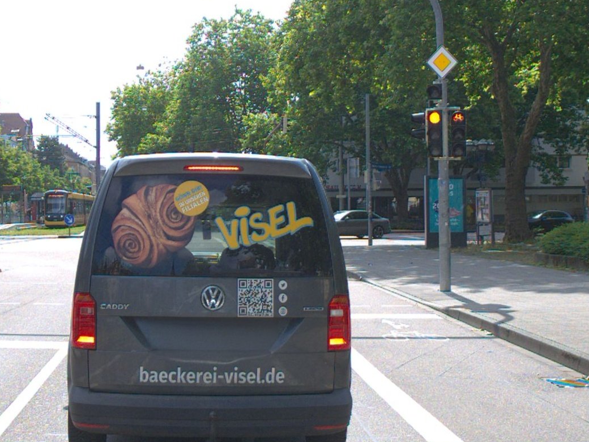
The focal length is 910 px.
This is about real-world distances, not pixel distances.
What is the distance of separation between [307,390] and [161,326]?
86 centimetres

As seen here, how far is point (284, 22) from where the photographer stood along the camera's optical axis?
39.4m

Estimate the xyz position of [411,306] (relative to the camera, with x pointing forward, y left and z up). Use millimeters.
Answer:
(14697, -1832, -1291)

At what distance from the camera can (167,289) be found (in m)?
4.96

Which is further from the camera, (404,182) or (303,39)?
(404,182)

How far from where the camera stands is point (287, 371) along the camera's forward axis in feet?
16.4

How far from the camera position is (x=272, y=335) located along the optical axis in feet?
16.5

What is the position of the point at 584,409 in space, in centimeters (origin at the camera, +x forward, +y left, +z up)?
(753, -230, -143)

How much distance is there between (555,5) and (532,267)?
397 inches

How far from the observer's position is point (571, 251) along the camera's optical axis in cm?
2167

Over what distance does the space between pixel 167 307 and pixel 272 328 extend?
588 millimetres

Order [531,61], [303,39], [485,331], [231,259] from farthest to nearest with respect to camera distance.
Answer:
[531,61] → [303,39] → [485,331] → [231,259]

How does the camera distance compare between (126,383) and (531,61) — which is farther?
(531,61)

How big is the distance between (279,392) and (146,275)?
0.94 metres

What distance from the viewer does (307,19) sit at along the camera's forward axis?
39.8 m

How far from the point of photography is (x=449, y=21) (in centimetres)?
3220

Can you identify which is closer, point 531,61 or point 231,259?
point 231,259

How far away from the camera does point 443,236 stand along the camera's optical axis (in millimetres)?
31494

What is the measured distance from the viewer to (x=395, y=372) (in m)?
9.04

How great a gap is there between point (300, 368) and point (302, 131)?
2684 inches

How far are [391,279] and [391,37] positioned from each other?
15.9 meters

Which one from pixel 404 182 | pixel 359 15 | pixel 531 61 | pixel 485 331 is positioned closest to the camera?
pixel 485 331

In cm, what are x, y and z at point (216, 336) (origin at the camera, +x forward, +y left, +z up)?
(504, 43, -61)
